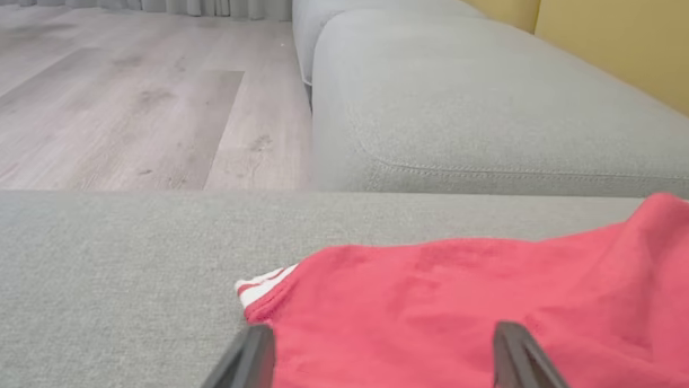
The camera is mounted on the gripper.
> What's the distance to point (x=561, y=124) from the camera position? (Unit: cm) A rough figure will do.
69
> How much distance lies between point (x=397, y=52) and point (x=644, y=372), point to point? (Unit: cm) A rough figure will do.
86
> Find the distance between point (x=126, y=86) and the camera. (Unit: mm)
2073
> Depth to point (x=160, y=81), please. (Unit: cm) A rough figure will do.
216
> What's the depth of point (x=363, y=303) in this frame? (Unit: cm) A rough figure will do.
26
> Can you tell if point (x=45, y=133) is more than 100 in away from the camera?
No
